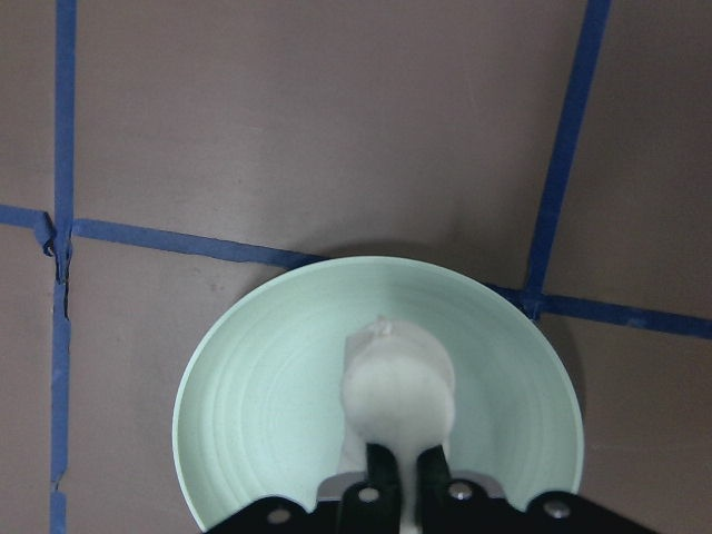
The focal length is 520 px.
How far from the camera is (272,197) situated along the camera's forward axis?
0.254m

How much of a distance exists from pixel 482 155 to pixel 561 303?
8.3cm

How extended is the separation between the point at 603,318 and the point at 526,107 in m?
0.110

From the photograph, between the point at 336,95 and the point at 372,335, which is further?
the point at 336,95

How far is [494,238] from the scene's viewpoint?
0.252 meters

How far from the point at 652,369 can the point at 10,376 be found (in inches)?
13.57

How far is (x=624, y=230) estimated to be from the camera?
242 millimetres

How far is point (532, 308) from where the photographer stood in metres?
0.258

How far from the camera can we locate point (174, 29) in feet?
0.774

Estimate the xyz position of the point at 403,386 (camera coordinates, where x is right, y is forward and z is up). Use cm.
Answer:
(1.1, 15.5, -3.6)

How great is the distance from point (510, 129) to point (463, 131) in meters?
0.021

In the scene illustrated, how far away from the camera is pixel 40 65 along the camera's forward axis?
0.242 meters

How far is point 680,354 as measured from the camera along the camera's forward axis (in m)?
0.256

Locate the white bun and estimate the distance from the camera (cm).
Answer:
[397, 384], 15.5 cm

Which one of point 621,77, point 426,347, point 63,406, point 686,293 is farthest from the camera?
point 63,406

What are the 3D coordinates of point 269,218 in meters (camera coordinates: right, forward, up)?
(-0.047, 0.257, 0.024)

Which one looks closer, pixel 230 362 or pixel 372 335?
pixel 372 335

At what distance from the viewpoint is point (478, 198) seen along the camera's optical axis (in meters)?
0.246
